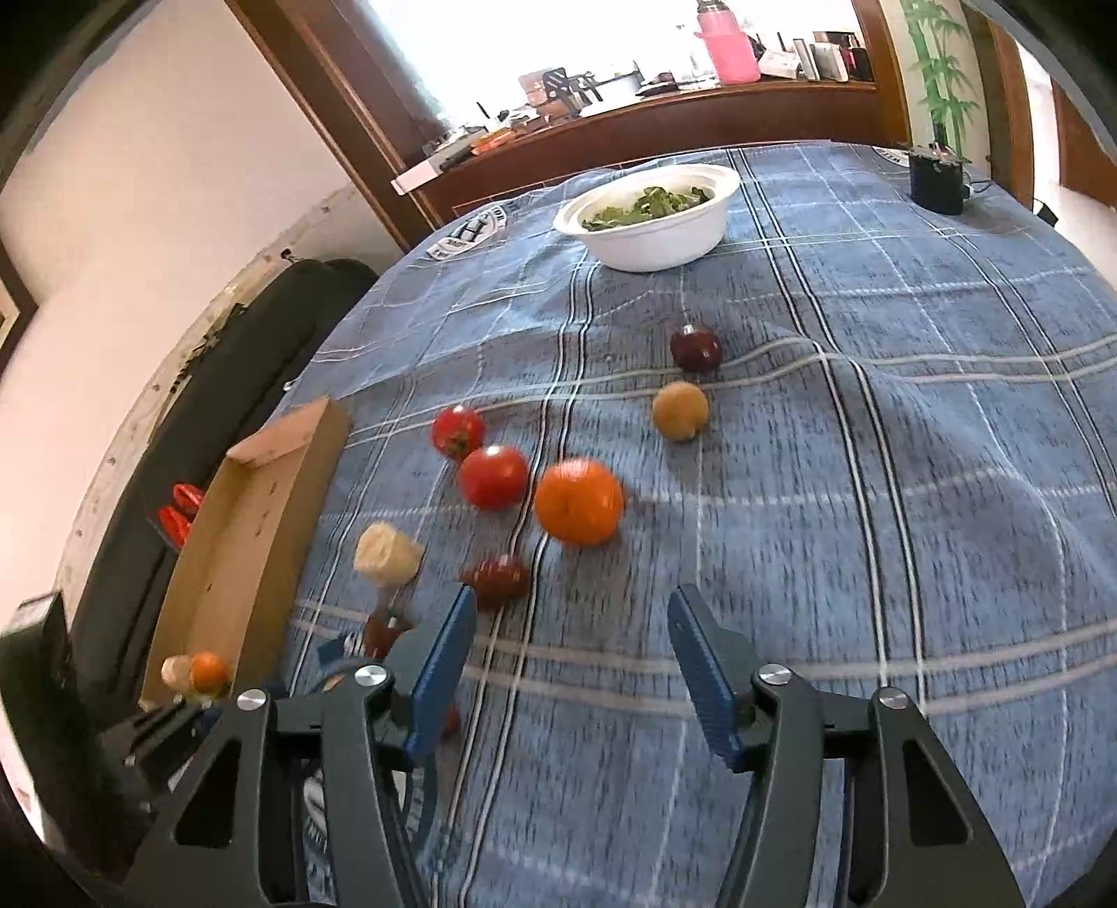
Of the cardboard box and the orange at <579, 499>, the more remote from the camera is the cardboard box.
